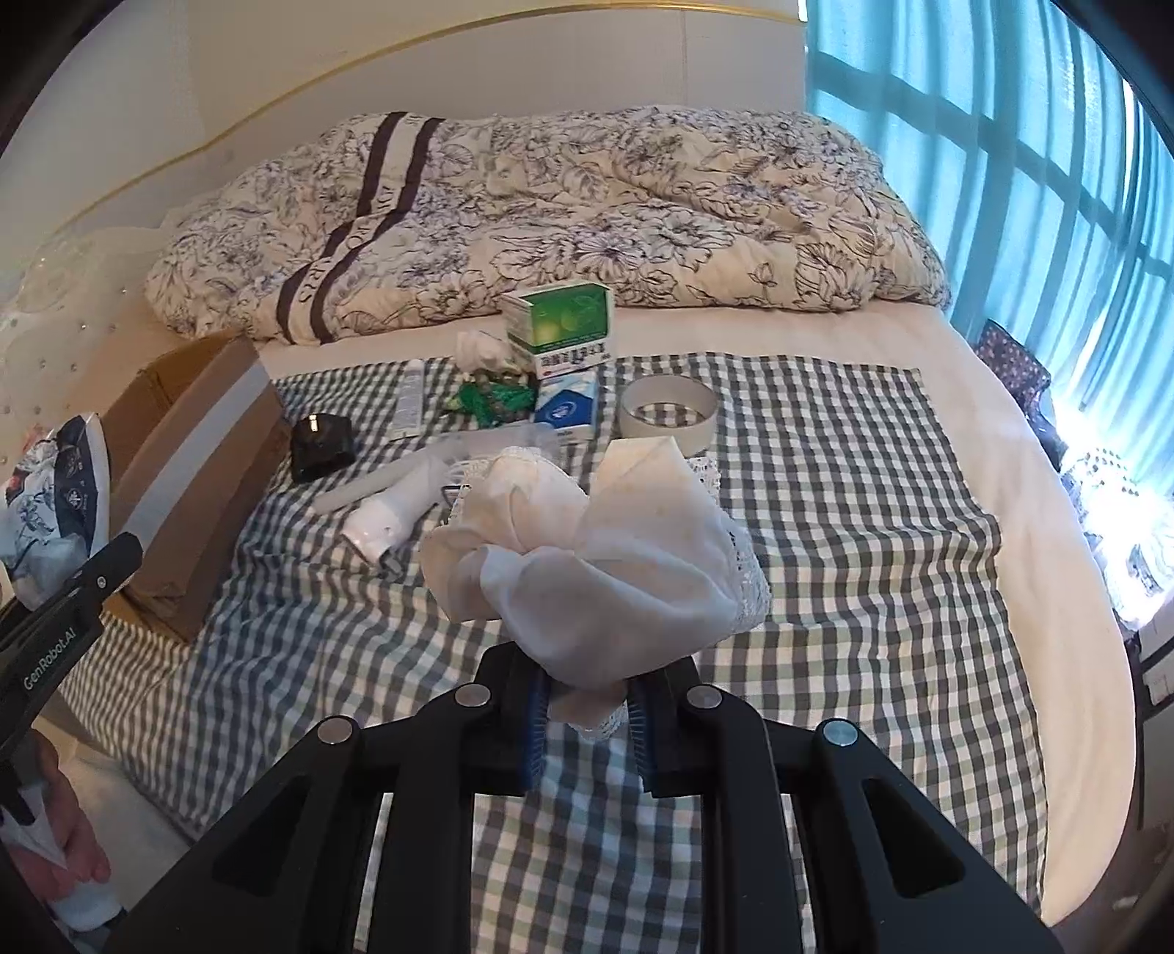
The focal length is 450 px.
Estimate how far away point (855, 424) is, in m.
0.359
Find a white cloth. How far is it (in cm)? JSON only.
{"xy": [629, 577], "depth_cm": 8.5}
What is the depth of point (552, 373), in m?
0.425
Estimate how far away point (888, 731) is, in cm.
19.6
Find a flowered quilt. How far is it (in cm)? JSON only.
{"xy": [401, 220], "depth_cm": 69.8}
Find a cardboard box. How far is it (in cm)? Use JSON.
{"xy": [556, 326], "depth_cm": 40.0}
